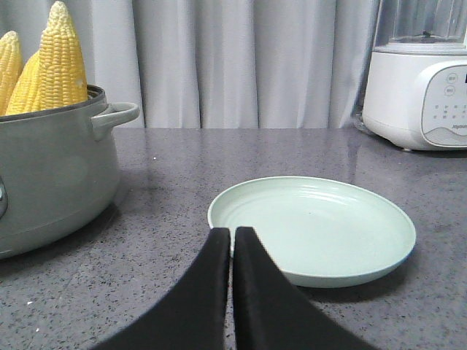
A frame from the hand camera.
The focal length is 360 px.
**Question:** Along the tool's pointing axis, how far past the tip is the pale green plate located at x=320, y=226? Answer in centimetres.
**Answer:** 23.1 centimetres

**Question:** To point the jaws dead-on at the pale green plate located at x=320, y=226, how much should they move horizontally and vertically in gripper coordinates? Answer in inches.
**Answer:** right 3.7 inches; down 5.0 inches

